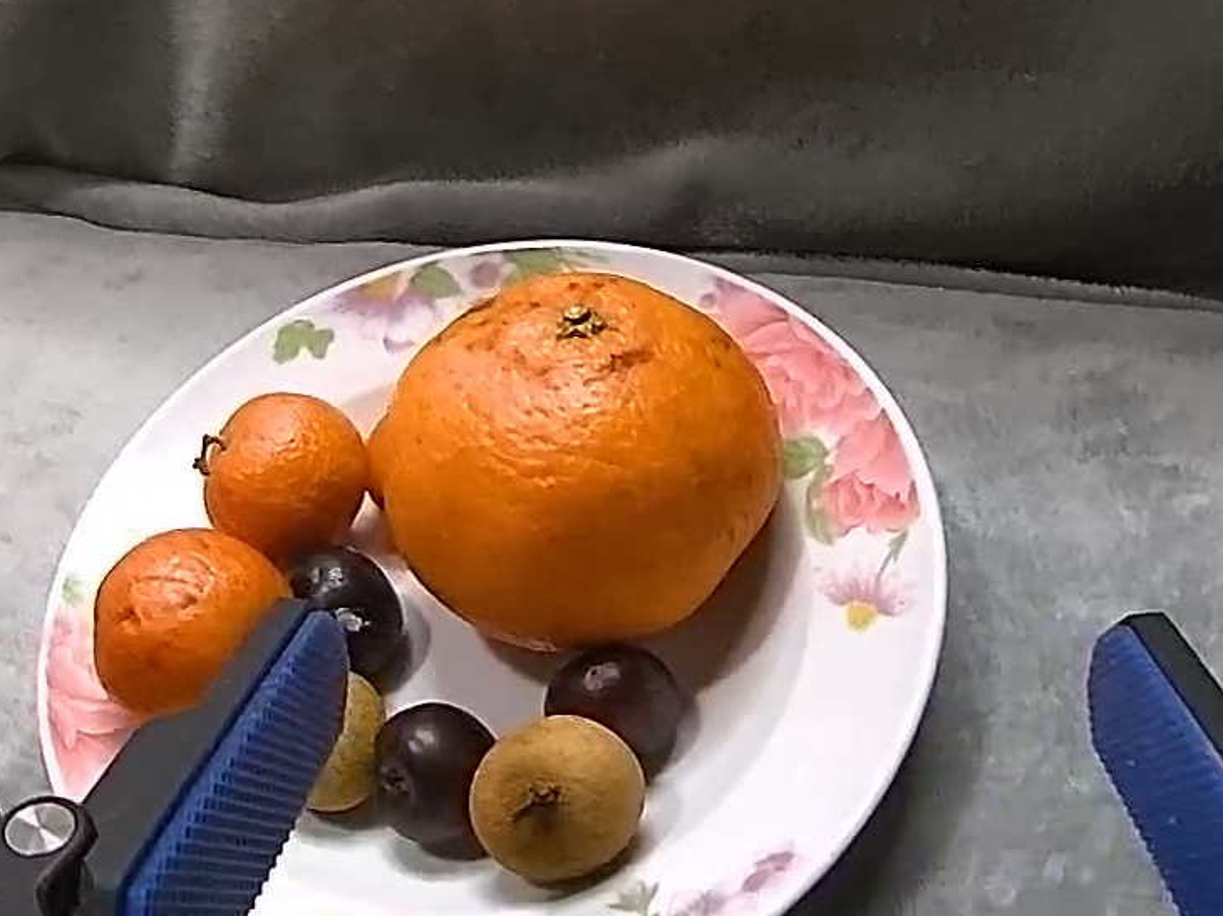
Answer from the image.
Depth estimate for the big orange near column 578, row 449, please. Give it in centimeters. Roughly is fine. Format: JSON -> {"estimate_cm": 16}
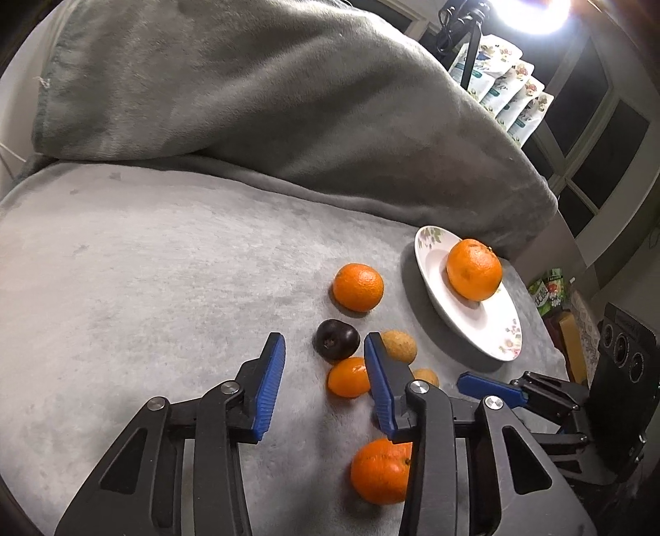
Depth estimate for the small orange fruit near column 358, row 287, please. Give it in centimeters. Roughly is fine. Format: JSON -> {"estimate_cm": 17}
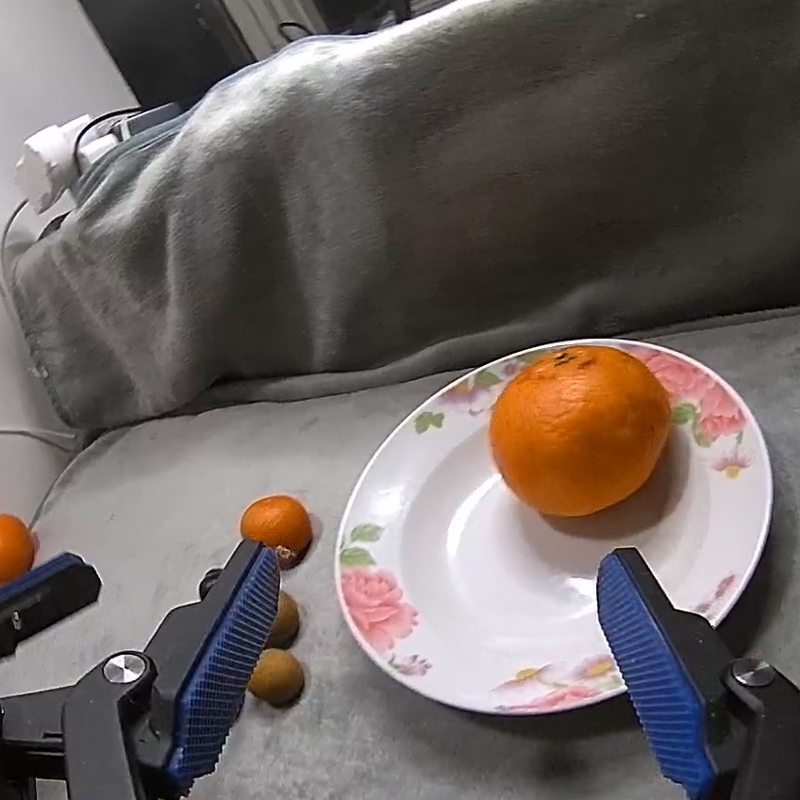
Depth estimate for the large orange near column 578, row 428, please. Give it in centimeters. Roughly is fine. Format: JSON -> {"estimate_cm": 20}
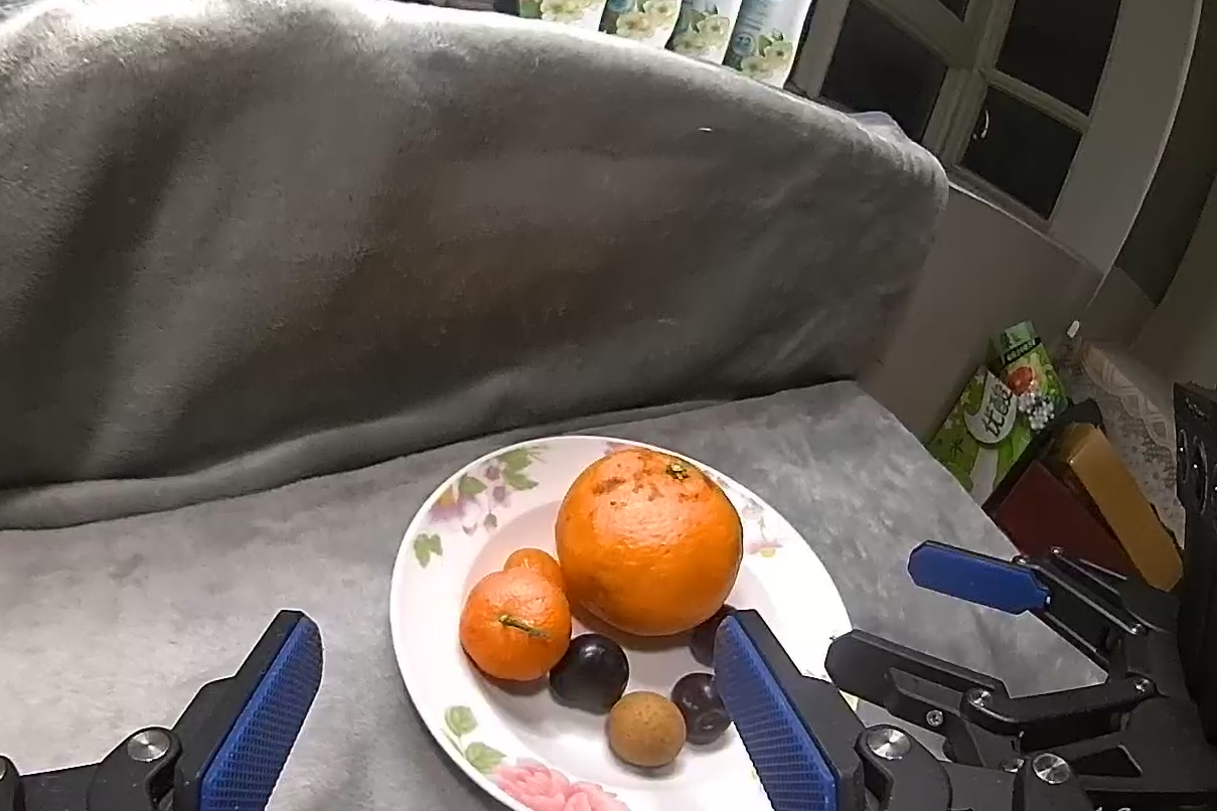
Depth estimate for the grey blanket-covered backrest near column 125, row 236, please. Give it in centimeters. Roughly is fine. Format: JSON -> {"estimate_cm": 17}
